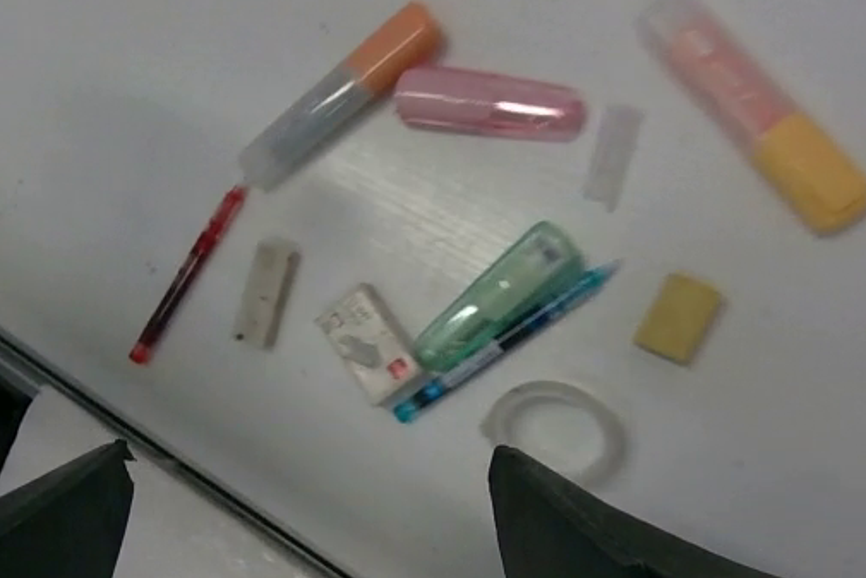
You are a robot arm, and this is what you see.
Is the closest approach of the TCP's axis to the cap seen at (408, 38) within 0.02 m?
no

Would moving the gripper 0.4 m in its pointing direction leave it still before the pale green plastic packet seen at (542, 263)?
no

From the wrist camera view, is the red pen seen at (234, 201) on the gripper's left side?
yes

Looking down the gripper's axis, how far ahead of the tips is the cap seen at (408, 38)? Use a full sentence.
The along-axis distance from the fingertips to the cap seen at (408, 38) works out to 0.241 m.

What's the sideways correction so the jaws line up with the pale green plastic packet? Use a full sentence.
The left/right displacement of the pale green plastic packet relative to the tool tip is 0.096 m right.

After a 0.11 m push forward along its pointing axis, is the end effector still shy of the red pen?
yes

